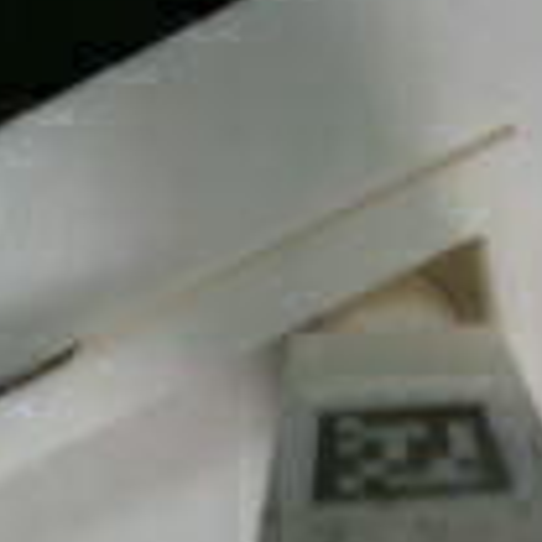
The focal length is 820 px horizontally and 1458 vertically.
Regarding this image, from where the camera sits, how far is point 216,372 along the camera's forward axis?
151 mm

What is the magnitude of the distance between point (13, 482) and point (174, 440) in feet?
0.103

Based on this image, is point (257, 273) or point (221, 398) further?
point (221, 398)

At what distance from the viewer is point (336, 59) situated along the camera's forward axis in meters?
0.118

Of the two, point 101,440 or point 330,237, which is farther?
point 101,440

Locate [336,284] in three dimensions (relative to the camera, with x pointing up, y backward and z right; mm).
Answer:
(-1, -122, 10)

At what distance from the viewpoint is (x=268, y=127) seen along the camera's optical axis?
121 mm

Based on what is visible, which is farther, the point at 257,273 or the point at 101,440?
the point at 101,440

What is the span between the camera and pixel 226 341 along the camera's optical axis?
125 mm

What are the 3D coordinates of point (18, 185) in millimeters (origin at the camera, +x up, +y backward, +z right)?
(7, -126, -36)

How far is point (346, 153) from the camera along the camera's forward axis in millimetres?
120

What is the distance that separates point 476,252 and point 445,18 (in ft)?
0.064

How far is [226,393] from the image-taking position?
0.497 ft

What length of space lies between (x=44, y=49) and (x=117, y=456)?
43mm

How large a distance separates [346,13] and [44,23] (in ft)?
0.199

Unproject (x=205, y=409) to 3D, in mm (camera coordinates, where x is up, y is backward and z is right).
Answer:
(-14, -152, -12)

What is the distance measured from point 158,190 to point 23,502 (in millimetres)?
57

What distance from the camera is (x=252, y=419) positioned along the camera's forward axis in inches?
5.95

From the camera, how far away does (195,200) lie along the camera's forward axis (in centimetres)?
12.3

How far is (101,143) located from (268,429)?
0.147 ft

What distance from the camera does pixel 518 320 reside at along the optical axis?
4.63 inches
